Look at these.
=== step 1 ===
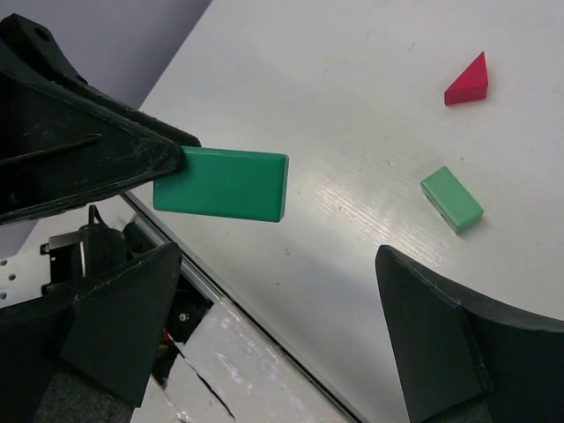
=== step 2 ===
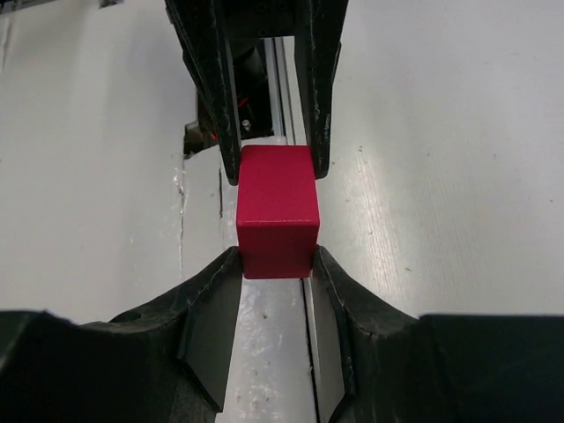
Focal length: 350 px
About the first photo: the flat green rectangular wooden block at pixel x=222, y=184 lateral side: left
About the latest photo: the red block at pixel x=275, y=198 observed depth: 5.3 in
